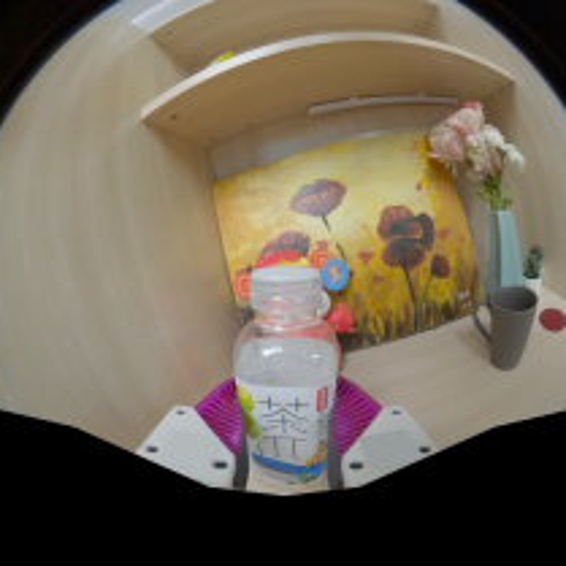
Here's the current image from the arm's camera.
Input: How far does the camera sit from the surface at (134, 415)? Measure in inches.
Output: About 6.8 inches
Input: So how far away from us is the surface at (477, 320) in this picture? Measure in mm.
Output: About 271 millimetres
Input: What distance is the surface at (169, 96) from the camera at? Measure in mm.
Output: About 233 millimetres
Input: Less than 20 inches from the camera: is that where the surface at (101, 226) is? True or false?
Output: True
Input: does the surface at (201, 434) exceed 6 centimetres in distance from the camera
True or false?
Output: True
